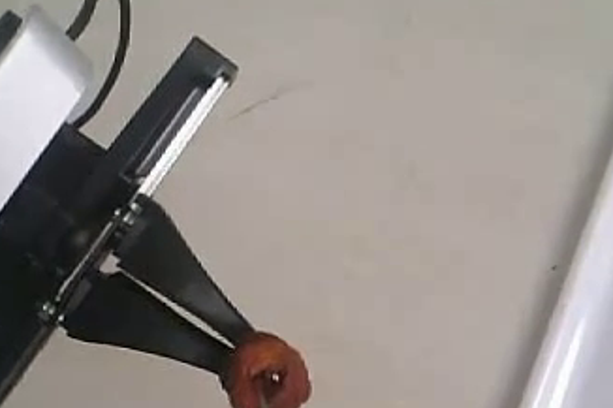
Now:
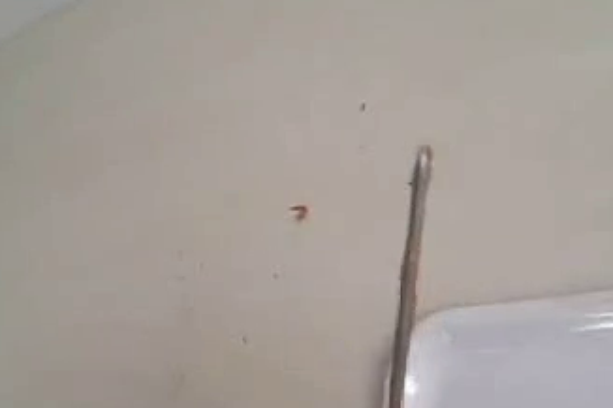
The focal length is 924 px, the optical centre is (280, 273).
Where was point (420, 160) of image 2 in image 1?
out of view
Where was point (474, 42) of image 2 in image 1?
out of view
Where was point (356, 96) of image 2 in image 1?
out of view
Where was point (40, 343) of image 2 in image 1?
out of view
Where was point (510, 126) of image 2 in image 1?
out of view
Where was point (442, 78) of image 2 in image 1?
out of view
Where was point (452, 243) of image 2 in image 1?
out of view
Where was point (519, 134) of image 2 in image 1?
out of view
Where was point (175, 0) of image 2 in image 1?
out of view
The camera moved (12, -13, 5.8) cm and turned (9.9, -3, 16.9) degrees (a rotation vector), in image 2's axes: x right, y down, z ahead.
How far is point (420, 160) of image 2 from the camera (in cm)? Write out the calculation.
Match in image 1: out of view, so can't triangulate
Depth ≈ 39.1 cm
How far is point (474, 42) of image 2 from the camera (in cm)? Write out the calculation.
Match in image 1: out of view, so can't triangulate
Depth ≈ 38.3 cm
